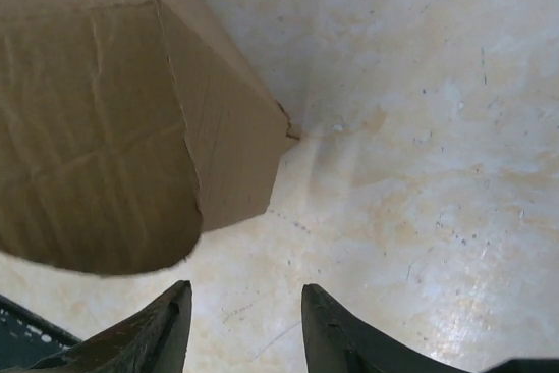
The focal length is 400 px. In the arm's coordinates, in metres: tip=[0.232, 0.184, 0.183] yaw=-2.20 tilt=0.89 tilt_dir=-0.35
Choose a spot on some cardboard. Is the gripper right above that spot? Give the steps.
Cardboard: pixel (67, 98)
Spot straight below the gripper: (315, 261)
Gap right in the image ≈ -0.005 m
Gap up in the image ≈ 0.048 m
Image right, in the arm's axes = (cos(yaw), sin(yaw)) = (cos(-2.20), sin(-2.20)) = (-0.589, -0.808)
Image up, in the arm's axes = (-sin(yaw), cos(yaw)) = (0.808, -0.589)
Move = gap right * image right + gap up * image up = -0.005 * (-0.589, -0.808) + 0.048 * (0.808, -0.589) = (0.042, -0.024) m
Target = tip + move = (0.232, 0.184) + (0.042, -0.024) = (0.274, 0.160) m
Distance to move = sqrt(0.042^2 + (-0.024)^2) = 0.048 m
Lined up (within 0.02 m)? 0.048 >= 0.02, so no
